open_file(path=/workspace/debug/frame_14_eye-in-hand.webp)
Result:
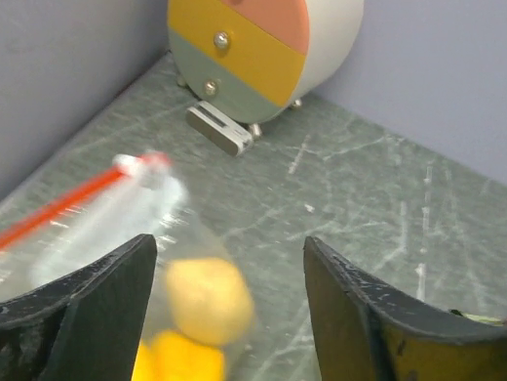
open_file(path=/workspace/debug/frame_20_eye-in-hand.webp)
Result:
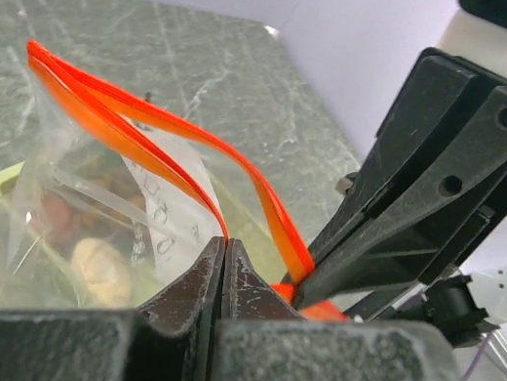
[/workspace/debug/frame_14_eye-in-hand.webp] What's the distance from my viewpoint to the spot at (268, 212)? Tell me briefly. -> The depth is 524 mm.
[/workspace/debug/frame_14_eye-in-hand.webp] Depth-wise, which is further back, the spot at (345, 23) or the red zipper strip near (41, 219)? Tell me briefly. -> I'd go with the spot at (345, 23).
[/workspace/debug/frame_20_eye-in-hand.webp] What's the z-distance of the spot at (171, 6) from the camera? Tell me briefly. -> It's roughly 816 mm from the lens.
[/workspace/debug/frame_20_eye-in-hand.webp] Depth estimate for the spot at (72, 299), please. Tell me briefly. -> Looks like 364 mm.
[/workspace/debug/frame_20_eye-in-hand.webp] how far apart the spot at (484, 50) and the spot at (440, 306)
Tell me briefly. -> The distance is about 440 mm.
